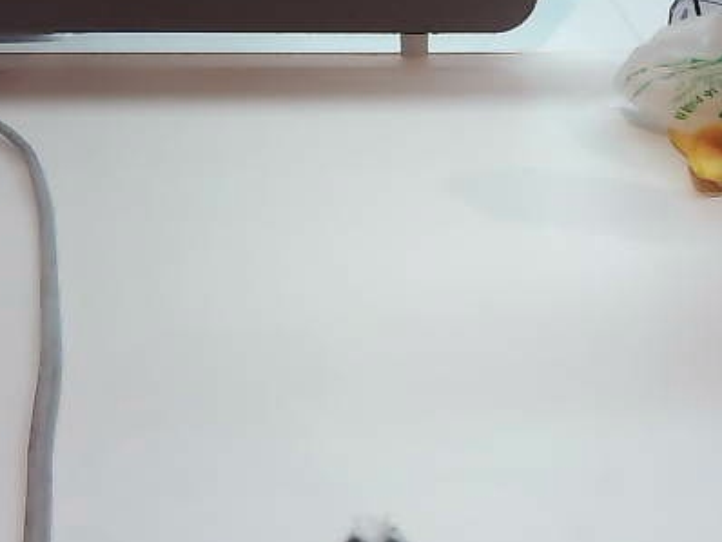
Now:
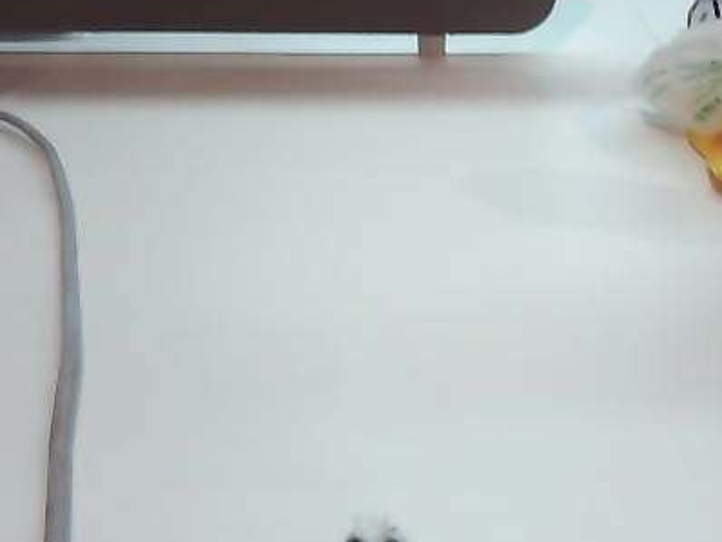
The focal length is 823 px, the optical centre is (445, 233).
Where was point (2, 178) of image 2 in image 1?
out of view
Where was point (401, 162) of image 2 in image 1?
[384, 162]
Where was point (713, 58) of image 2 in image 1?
[694, 56]
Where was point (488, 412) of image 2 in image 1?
[471, 413]
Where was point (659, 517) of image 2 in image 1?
[640, 516]
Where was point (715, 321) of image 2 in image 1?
[696, 319]
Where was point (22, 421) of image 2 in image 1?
[0, 428]
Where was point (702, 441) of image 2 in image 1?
[684, 439]
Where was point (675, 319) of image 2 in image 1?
[657, 318]
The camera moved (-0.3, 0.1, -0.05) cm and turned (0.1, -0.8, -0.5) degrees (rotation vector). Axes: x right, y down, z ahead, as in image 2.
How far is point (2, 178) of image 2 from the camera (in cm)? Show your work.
Same point in image 1: out of view, so can't triangulate
Estimated depth: about 49.9 cm
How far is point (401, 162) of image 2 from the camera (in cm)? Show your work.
Same point in image 1: (384, 162)
Lens distortion: small
Corrected for the turn = (384, 162) rotated by (-0.1, 0.8, 0.5) degrees = (396, 163)
Shift in x = 396 - 401 = -5 px, too small to triangulate
Estimated depth: about 52.5 cm
